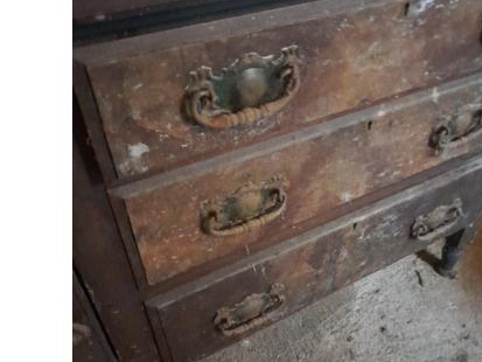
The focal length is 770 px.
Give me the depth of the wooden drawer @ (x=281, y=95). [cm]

75.5 cm

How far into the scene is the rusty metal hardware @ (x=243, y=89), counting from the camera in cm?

73.0 cm

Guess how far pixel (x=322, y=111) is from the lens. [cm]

81.9 cm

